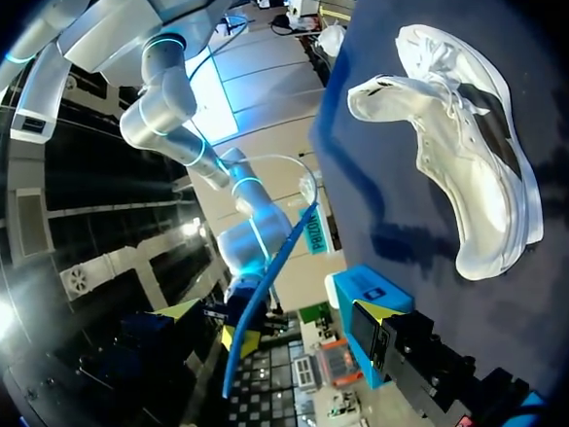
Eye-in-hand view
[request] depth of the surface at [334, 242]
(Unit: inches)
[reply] 73.4
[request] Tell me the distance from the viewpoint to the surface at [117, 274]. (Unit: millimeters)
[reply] 3035
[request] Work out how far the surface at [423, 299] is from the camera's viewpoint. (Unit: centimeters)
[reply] 35.9
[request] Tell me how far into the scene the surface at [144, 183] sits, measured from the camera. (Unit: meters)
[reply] 4.384
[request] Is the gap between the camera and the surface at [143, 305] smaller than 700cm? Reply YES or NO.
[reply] YES
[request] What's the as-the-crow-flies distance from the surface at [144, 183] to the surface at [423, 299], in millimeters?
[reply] 5706
